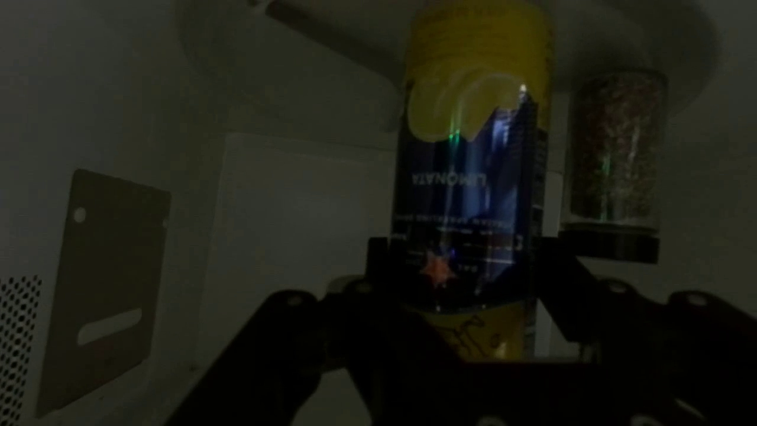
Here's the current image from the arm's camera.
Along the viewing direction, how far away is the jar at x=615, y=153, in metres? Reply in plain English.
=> The distance between the lens and the jar at x=615, y=153 is 0.20 metres.
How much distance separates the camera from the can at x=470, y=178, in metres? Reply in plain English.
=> In this image, the depth of the can at x=470, y=178 is roughly 0.14 metres.
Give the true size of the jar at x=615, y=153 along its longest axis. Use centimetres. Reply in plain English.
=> Physically, the jar at x=615, y=153 is about 9 centimetres in length.
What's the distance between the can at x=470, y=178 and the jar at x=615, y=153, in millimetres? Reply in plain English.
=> The direct distance between the can at x=470, y=178 and the jar at x=615, y=153 works out to 97 millimetres.
